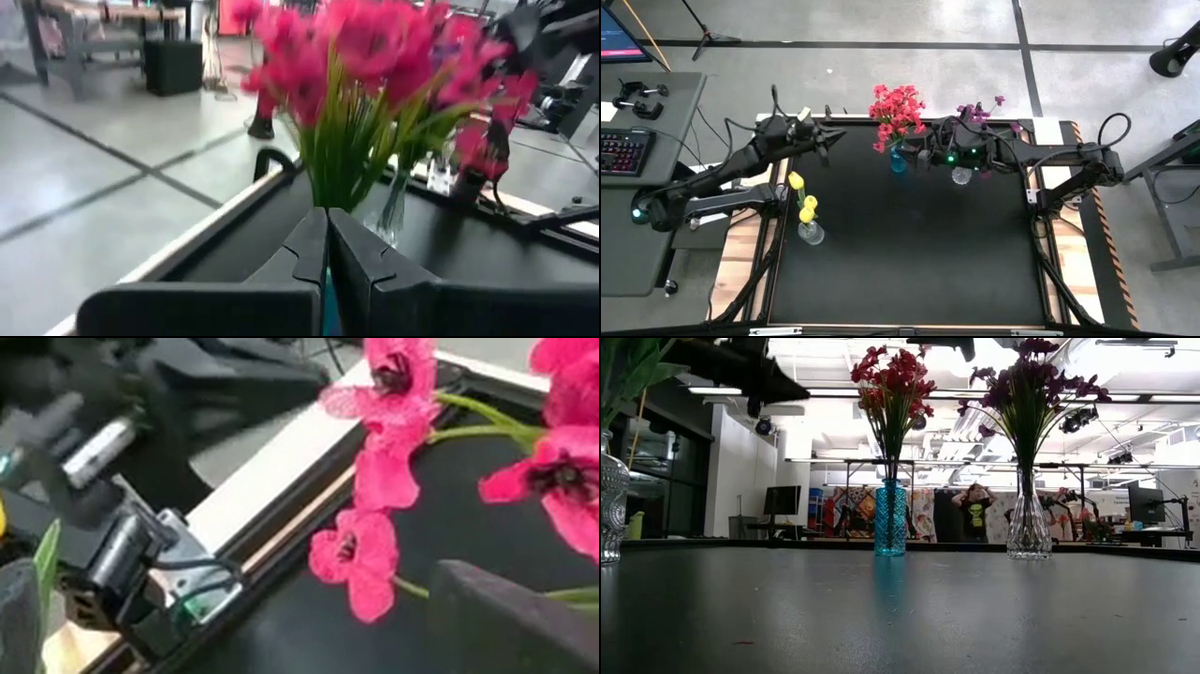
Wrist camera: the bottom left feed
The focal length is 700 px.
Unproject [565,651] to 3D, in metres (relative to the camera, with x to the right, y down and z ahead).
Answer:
(0.028, 0.015, 0.081)

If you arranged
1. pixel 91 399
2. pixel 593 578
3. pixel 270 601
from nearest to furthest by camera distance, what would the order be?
pixel 91 399 < pixel 593 578 < pixel 270 601

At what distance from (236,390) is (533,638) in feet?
0.772

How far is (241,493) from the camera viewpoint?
0.780 meters

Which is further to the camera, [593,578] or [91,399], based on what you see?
[593,578]

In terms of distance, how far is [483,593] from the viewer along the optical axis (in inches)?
3.80

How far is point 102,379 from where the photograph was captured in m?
0.318

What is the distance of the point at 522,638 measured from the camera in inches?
3.46

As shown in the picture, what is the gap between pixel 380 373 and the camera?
0.545ft

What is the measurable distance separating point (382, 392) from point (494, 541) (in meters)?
0.438

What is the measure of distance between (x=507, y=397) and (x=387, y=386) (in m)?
0.520

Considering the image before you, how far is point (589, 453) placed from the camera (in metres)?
0.133

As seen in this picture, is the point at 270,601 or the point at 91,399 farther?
the point at 270,601

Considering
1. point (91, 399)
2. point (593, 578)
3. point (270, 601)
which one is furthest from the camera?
point (270, 601)

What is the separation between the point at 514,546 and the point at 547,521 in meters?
0.031

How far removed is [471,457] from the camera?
656 mm

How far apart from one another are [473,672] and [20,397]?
0.319 metres

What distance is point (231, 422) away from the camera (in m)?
0.315

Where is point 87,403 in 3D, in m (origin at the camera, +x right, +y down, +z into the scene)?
(-0.103, -0.050, 0.326)

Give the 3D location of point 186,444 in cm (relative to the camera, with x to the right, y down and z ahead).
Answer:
(-5.4, -2.9, 32.3)

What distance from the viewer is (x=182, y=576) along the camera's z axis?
0.675 m

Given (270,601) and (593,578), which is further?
(270,601)
